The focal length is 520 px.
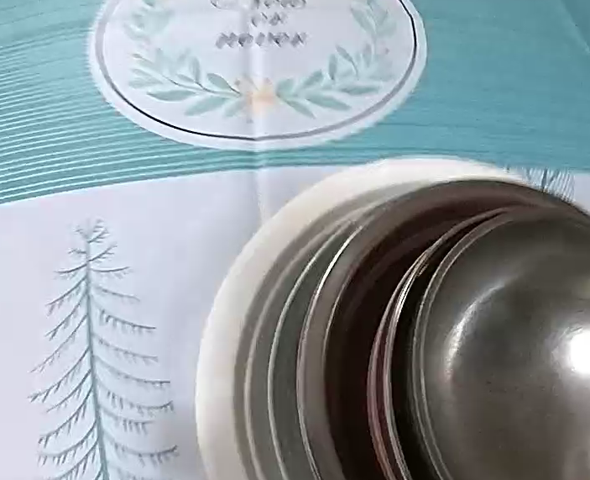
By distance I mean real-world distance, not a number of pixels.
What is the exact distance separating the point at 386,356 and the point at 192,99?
186 millimetres

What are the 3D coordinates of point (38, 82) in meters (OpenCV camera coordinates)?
(-0.148, -0.094, 0.259)

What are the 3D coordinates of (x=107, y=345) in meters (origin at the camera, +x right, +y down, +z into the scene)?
(-0.079, 0.039, 0.201)

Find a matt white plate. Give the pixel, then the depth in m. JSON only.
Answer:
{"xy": [223, 366], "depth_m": 0.184}

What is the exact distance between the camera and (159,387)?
196mm

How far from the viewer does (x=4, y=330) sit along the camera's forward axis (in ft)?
0.65

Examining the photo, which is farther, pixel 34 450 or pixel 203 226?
pixel 203 226

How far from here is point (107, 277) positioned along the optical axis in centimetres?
21.4

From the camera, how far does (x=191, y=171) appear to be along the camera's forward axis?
0.24m

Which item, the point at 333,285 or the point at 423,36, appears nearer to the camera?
the point at 333,285

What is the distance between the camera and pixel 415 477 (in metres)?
0.11

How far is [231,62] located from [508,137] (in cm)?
16.1

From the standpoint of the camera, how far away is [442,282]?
0.13 metres

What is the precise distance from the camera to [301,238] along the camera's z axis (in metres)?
0.21

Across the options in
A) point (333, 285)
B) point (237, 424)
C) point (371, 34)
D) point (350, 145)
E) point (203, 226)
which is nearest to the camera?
point (333, 285)

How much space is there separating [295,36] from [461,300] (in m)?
0.21

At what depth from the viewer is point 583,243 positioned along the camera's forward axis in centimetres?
14.0

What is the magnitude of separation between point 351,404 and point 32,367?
0.14 meters

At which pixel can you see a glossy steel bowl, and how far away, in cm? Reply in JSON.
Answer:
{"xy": [567, 400], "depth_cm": 12.4}
